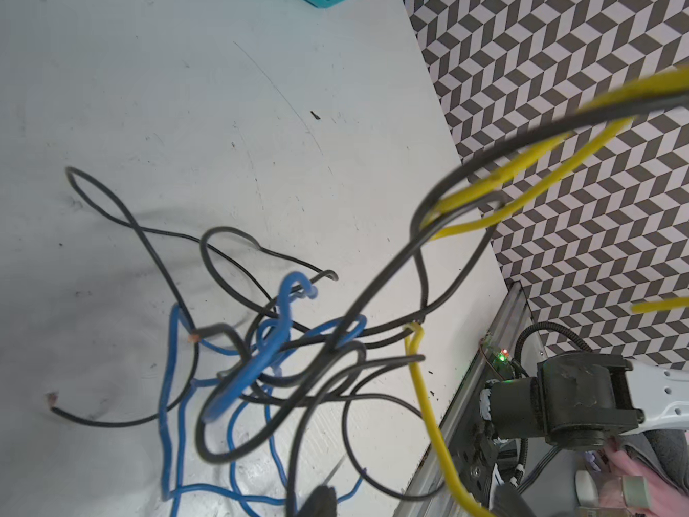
**What distance separates the pink cloth at 654,486 from the camera?**
The pink cloth at 654,486 lies at roughly 43.7 cm from the camera.

**In three-dimensional space, how far apart are the spot at 540,301 and the pink cloth at 654,486?**
In the real scene, the spot at 540,301 and the pink cloth at 654,486 are separated by 32.9 cm, point to point.

**Distance of the spot at 404,147 from the lens?**
The scene depth at the spot at 404,147 is 43.5 cm.

**Is the spot at 108,193 or is the spot at 29,354 the farther one from the camera?**
Looking at the spot at 108,193 and the spot at 29,354, the one further back is the spot at 108,193.

**Could you estimate how far the spot at 540,311 is from the camera?**
The picture puts the spot at 540,311 at a depth of 56.3 cm.

**Estimate how far the spot at 162,48 lies from the spot at 404,147 in the physical scene.**
Going straight from the spot at 404,147 to the spot at 162,48 covers 26.6 cm.

**What's the distance between the spot at 29,354 and the spot at 108,193?**
The Euclidean distance from the spot at 29,354 to the spot at 108,193 measures 7.4 cm.

**So how far away from us is the spot at 162,48 in this picture?**
The distance from the camera to the spot at 162,48 is 24.1 cm.

